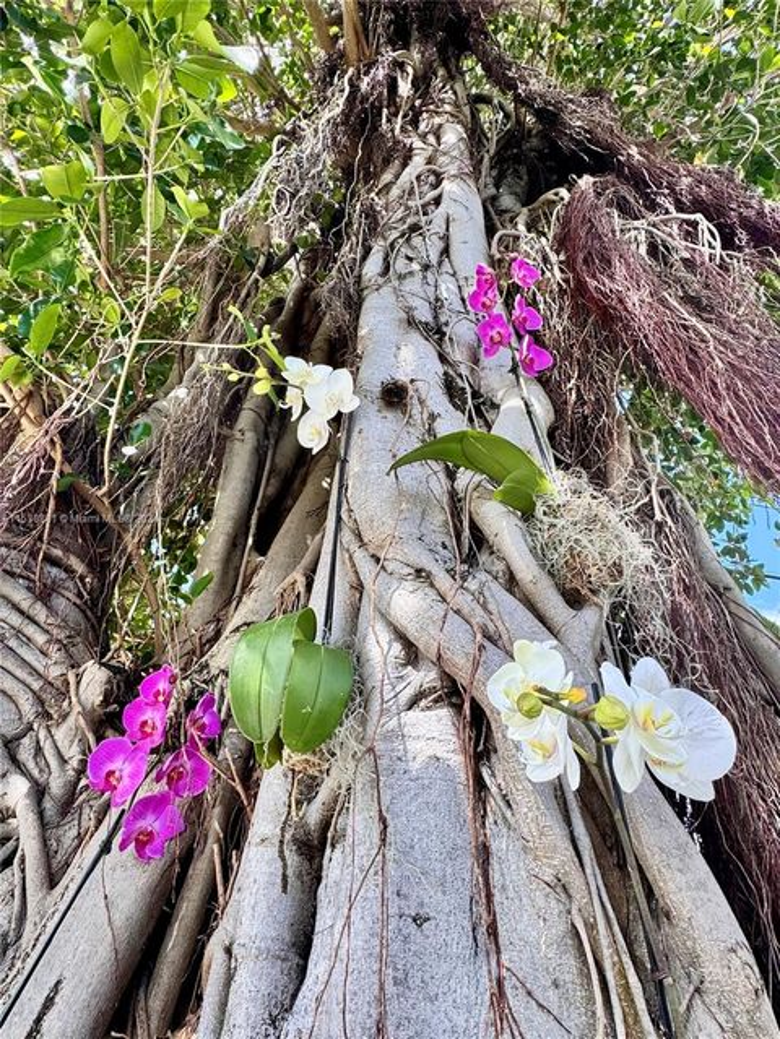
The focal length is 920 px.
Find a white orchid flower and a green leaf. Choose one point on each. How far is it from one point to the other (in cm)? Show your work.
White orchid flower: at (668, 732), depth ~ 60.2 cm
Green leaf: at (488, 465), depth ~ 87.2 cm
Difference across the image ~ 21.2 cm
Depth difference = 87.2 - 60.2 = 27.0 cm
Distance = sqrt(difference across the image**2 + depth difference**2) = sqrt(21.2**2 + 27.0**2) = 34.3 cm
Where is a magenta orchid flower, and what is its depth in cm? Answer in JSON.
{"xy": [117, 768], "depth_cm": 82.0}
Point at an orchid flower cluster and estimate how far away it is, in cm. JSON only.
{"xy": [624, 718], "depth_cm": 59.1}
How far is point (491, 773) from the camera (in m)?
0.73
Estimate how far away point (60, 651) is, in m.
1.08
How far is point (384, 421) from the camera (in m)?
1.01
